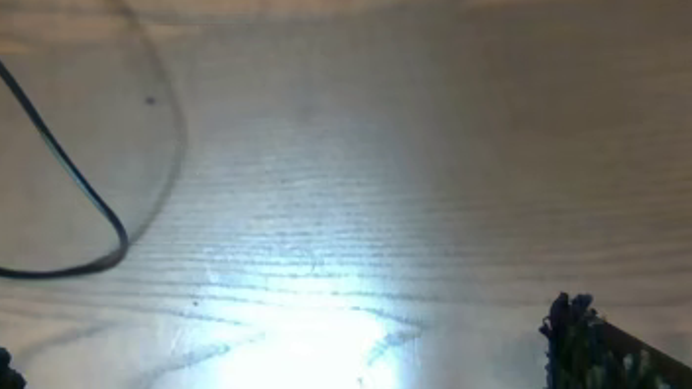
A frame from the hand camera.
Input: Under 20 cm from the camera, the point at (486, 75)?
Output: No
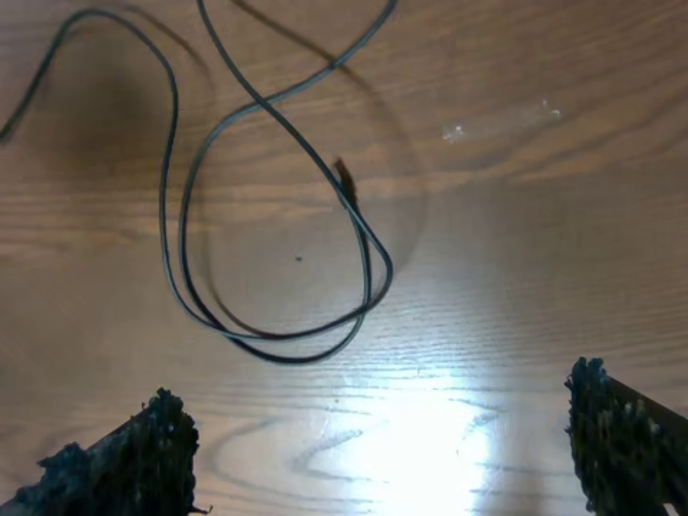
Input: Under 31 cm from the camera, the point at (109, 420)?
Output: No
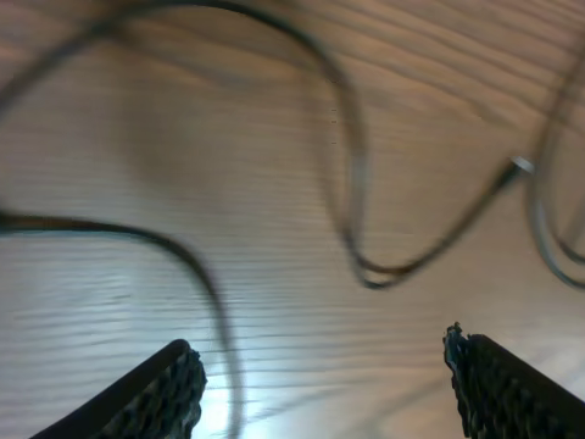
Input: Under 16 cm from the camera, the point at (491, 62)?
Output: No
